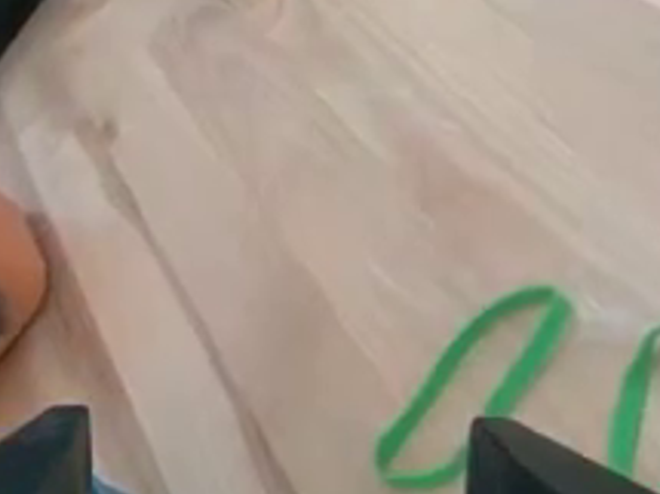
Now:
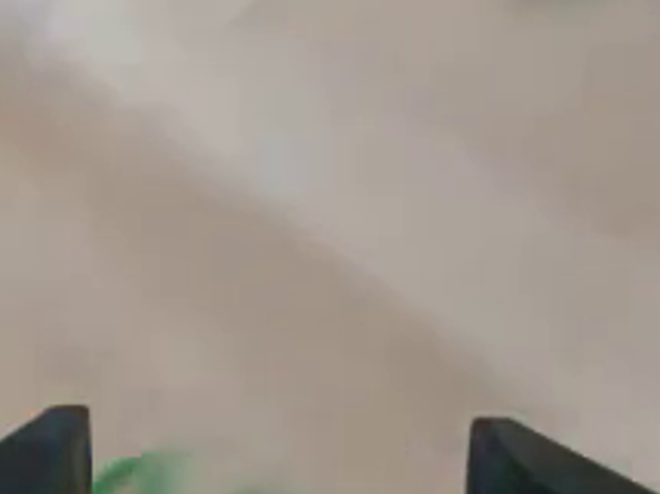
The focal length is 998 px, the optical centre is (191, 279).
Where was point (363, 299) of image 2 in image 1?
out of view
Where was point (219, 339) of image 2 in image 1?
[630, 165]
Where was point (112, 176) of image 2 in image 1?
[503, 1]
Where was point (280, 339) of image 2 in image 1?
out of view
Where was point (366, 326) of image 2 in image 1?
out of view
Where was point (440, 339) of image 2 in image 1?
out of view
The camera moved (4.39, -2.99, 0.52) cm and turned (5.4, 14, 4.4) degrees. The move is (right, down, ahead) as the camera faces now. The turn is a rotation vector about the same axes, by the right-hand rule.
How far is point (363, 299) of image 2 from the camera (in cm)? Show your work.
Same point in image 1: out of view, so can't triangulate
Depth ≈ 28.5 cm
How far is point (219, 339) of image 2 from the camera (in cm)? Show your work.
Same point in image 1: (630, 165)
Lens distortion: small
With the camera's turn undone = (630, 165) rotated by (-5.4, -14, -4.4) degrees = (355, 243)
Parallax in x = 355 - 219 = 136 px
Pixels from centre = 355 - 191 = 164 px
Depth = (focal length * move right - pixels from centre * move ahead) / parallax = (998 * 4.39 - 164 * 0.52) / 136 = (4381.22 - 85.28) / 136 = 4295.94 / 136 = 31.6 cm
